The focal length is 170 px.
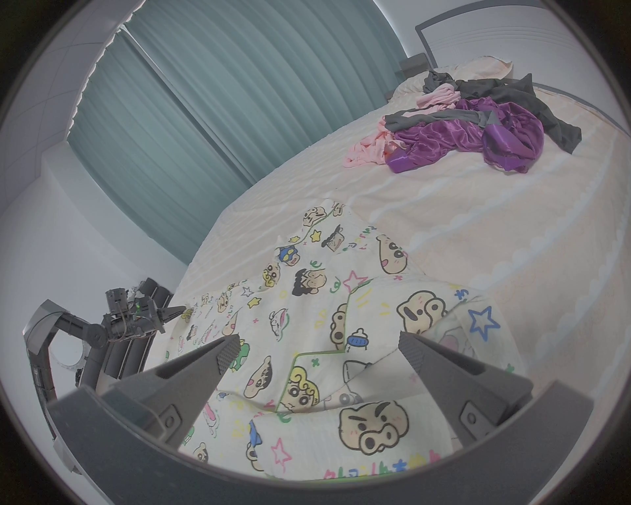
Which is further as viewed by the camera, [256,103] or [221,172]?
[221,172]

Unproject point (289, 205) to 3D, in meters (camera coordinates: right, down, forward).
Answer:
(-0.072, -0.129, 0.460)

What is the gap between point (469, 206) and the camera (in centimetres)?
16.0

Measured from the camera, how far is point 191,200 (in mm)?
1531

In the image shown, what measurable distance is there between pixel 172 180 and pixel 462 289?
2141 millimetres

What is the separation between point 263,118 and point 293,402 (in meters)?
1.613

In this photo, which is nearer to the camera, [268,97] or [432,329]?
[432,329]

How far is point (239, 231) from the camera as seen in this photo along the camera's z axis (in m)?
0.596

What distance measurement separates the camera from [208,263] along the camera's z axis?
1.921ft

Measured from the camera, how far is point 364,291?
15.5 centimetres

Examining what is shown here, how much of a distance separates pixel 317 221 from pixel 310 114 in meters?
1.340

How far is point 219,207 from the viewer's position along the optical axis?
1632 mm

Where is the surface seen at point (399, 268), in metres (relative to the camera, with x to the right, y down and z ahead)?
(0.083, 0.015, 0.158)

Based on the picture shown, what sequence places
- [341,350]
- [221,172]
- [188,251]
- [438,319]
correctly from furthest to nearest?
[188,251] > [221,172] > [341,350] > [438,319]

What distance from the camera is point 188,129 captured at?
3.469 ft

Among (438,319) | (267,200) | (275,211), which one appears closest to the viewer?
(438,319)

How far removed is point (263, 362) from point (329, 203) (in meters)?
0.278

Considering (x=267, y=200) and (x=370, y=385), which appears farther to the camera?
(x=267, y=200)

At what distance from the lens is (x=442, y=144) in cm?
23.5

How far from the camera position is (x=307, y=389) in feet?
0.416

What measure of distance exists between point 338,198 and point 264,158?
1.329 m

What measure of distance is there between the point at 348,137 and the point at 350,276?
70.6cm

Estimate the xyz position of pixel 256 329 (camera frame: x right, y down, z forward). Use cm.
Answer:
(-8.0, 10.5, 21.6)
